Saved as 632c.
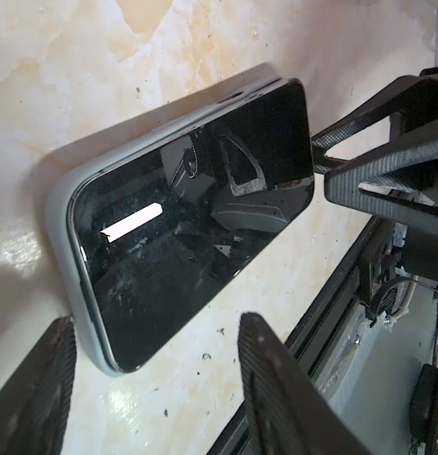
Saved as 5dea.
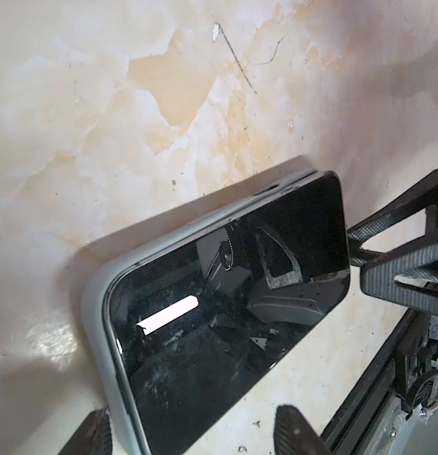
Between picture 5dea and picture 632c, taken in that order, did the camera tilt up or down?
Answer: down
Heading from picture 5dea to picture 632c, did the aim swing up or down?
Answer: down
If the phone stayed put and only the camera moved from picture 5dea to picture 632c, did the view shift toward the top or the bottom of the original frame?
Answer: the bottom
